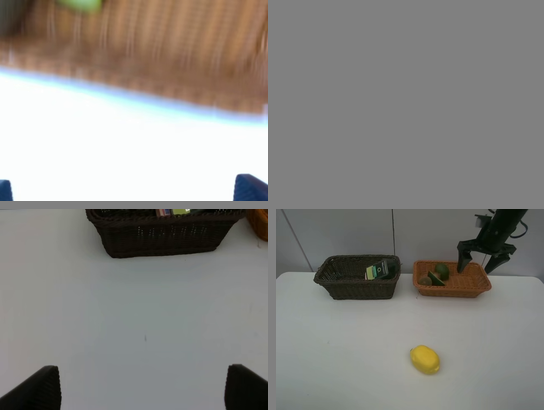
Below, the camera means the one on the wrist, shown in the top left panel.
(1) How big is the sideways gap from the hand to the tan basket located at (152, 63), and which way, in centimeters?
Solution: 3.1 centimeters to the right
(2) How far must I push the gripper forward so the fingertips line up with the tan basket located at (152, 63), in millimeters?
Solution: 154 millimeters
